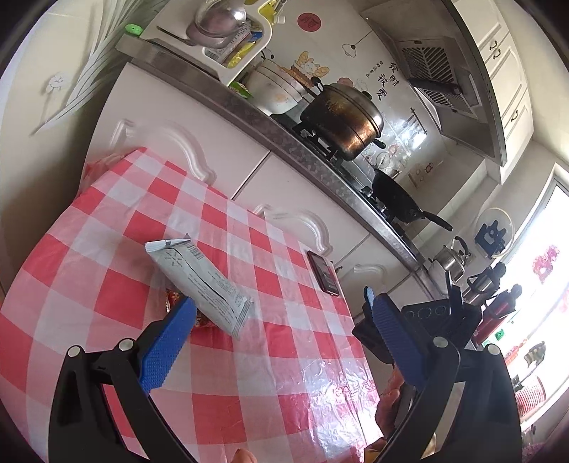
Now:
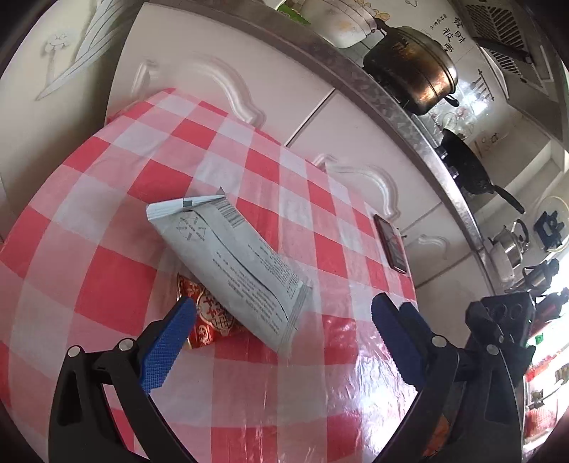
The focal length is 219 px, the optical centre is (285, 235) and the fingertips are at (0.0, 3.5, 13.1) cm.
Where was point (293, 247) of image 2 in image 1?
[238, 276]
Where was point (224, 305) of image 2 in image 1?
[197, 305]
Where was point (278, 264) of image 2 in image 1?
[228, 285]
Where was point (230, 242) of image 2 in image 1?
[197, 269]
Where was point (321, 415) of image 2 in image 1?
[272, 393]
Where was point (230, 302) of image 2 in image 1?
[200, 303]
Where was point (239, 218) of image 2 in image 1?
[201, 254]
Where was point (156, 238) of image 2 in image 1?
[149, 265]
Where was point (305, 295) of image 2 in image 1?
[249, 306]
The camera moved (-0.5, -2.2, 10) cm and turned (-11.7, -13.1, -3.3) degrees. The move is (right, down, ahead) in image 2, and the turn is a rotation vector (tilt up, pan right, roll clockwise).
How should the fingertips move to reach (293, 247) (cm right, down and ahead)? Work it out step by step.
In image 1: (238, 276)
Lens distortion: too large to triangulate
Depth ≈ 25.3 cm
Right of the camera = (x - centre x) * depth / focal length = (293 - 285) * 25.3 / 219 = 0.9 cm
Down from the camera = (y - centre y) * depth / focal length = (247 - 235) * 25.3 / 219 = 1.4 cm
Offset = (right, down, depth) - fingertips = (0.9, 1.4, 25.3) - (0.0, 3.5, 13.1) = (0.9, -2.1, 12.2) cm
Between the fingers? no
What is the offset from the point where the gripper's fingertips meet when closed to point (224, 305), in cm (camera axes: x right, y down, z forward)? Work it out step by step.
In image 1: (197, 305)
Lens distortion: too large to triangulate
Depth ≈ 13.5 cm
Right of the camera ≈ -4.0 cm
Down from the camera ≈ 4.6 cm
Offset = (right, down, depth) - fingertips = (-4.0, 4.6, 13.5) - (0.0, 3.5, 13.1) = (-4.0, 1.1, 0.4) cm
Between the fingers? maybe
